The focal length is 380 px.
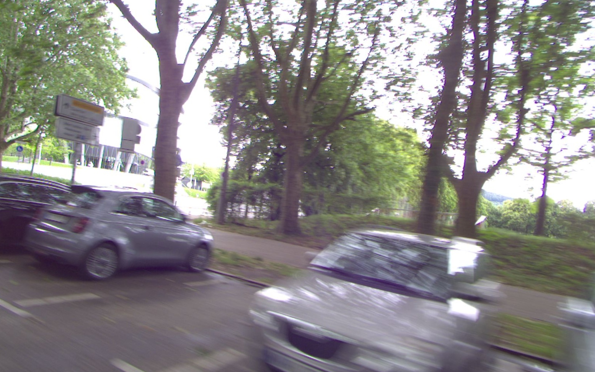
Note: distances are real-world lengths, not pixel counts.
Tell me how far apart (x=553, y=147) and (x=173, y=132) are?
20.9 metres

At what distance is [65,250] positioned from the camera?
5536 mm

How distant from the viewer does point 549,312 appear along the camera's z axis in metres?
8.39

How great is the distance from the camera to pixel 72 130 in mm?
12853

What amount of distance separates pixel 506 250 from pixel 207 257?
1321 cm

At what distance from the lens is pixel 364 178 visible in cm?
2893

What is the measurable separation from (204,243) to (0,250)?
394cm

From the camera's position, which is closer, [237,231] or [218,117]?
[237,231]

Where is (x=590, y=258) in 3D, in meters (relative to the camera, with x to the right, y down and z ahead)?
(11.28, 2.72, 15.00)

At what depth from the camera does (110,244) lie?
6208mm

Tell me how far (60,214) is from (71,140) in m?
8.29

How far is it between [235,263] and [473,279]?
21.2ft

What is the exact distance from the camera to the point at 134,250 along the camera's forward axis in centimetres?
643

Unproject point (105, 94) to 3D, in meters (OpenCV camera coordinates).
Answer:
(-16.76, -7.62, 32.52)

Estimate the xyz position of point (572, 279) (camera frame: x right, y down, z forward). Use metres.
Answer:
(9.43, 3.12, 13.29)

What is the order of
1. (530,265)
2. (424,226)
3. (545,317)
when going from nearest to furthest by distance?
1. (424,226)
2. (545,317)
3. (530,265)

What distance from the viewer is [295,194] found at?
16343mm

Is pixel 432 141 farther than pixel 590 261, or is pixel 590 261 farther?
pixel 590 261

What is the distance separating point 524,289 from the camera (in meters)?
10.8

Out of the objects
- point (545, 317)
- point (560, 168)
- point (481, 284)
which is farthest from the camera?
point (560, 168)

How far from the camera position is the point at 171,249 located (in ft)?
23.6

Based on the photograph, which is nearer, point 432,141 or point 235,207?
point 432,141

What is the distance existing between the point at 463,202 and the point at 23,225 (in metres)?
12.5
